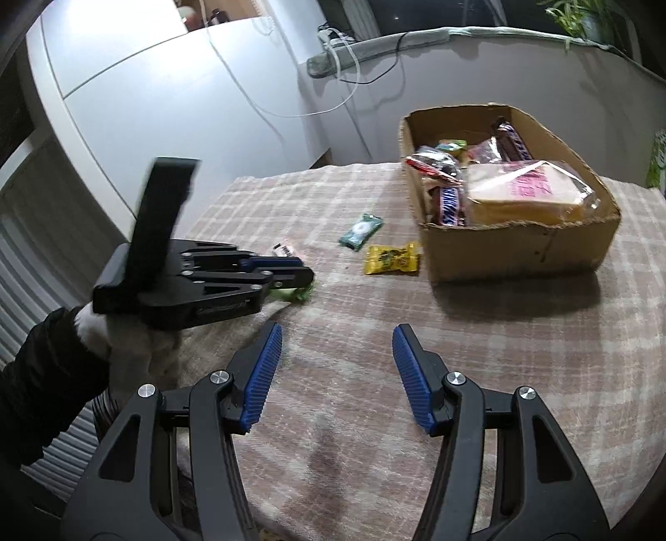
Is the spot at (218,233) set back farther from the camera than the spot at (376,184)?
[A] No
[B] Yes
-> B
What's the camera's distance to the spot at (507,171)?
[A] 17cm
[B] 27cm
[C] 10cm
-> A
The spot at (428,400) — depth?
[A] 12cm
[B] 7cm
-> B
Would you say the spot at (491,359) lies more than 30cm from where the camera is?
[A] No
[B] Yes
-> A
